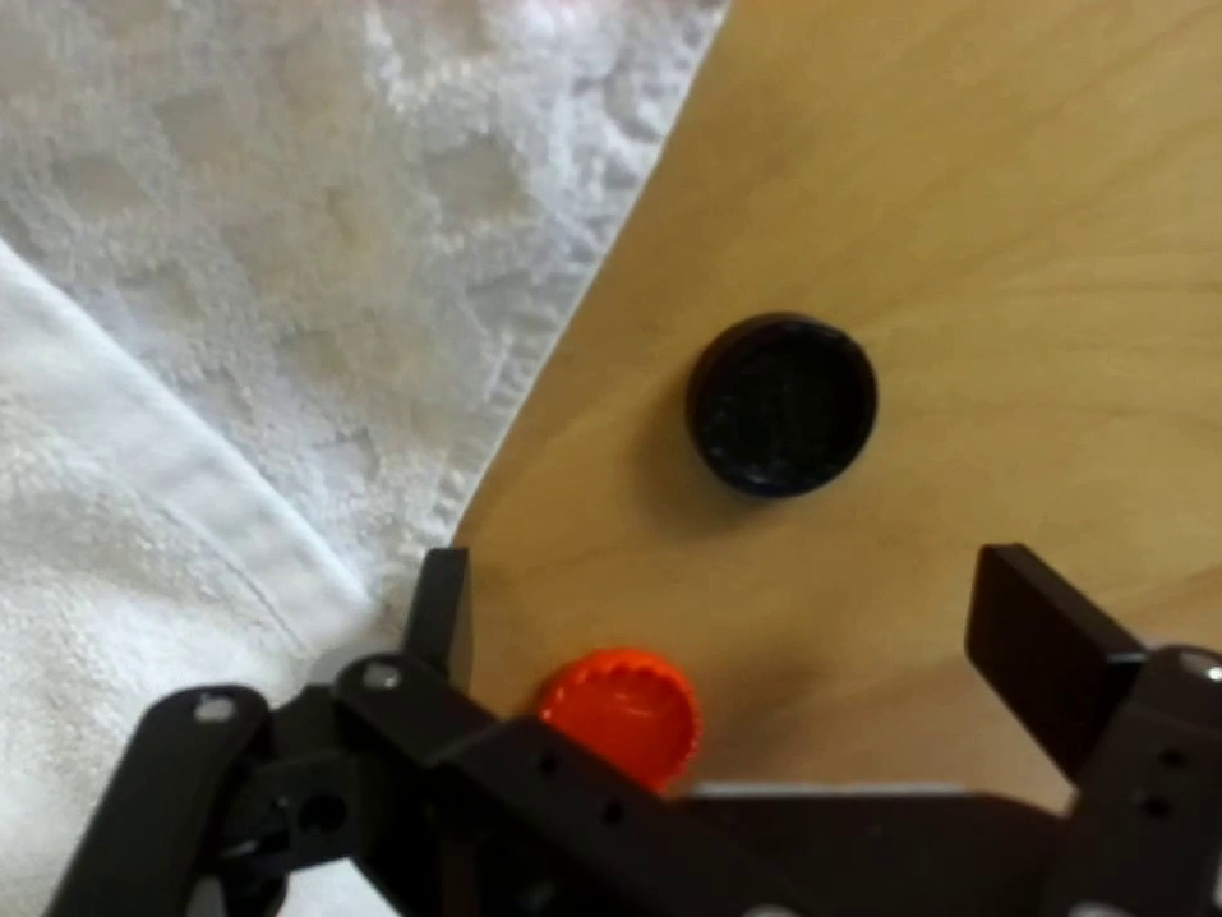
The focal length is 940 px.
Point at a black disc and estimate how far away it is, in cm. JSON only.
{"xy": [780, 391], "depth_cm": 15.4}
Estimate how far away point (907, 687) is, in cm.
18.8
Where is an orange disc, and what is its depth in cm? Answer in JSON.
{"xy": [622, 704], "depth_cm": 17.7}
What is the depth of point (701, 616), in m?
0.18
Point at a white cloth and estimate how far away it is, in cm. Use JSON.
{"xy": [82, 510], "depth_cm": 13.8}
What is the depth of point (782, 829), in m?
0.09
